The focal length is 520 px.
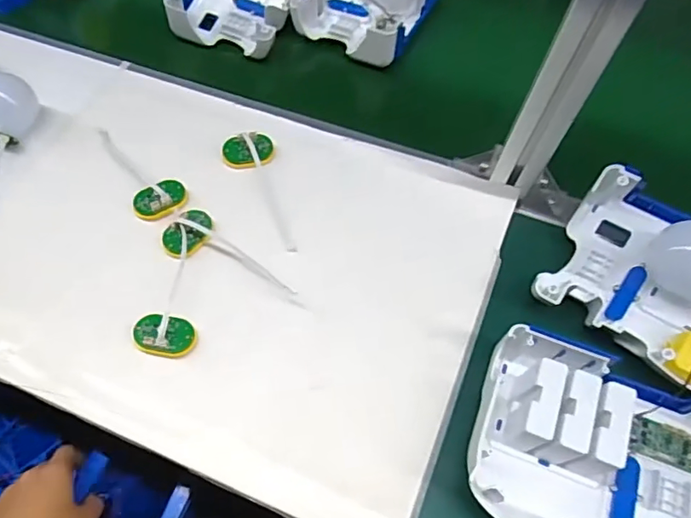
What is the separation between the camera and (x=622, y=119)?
3.231 feet

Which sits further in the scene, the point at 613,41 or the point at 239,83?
the point at 239,83

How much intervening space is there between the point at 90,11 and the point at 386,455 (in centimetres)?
71.3

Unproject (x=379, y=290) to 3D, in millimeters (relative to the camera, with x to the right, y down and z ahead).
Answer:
(30, 31, 492)

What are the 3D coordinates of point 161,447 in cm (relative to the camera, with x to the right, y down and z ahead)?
(-14.8, 15.1, 38.8)

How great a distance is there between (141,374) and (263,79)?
0.42 m

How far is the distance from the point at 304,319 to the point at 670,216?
0.34 m

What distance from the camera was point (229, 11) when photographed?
663 millimetres

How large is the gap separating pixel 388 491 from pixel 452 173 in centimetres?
31.6

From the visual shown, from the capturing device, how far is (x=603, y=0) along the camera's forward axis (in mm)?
378

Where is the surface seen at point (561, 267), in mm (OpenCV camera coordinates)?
(195, 10, 494)

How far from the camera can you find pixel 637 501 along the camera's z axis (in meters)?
0.38

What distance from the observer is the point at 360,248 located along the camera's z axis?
20.38 inches

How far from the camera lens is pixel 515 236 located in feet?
1.70

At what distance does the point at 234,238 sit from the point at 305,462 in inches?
8.76

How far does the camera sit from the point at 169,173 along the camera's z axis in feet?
1.77

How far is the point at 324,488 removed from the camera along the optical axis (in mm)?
387

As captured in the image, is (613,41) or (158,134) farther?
(158,134)

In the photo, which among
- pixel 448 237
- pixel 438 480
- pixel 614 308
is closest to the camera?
pixel 438 480

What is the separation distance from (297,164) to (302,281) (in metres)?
0.14

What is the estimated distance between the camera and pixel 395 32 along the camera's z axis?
24.07 inches

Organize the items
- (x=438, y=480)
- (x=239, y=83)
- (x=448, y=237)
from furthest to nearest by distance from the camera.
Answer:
1. (x=239, y=83)
2. (x=448, y=237)
3. (x=438, y=480)

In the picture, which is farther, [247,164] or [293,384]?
[247,164]
